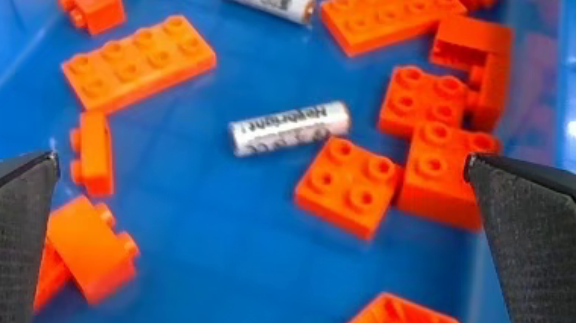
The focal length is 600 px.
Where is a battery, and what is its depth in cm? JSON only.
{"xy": [272, 132], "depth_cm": 22.7}
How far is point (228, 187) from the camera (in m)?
0.225
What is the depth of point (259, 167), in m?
0.229
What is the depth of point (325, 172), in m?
0.214
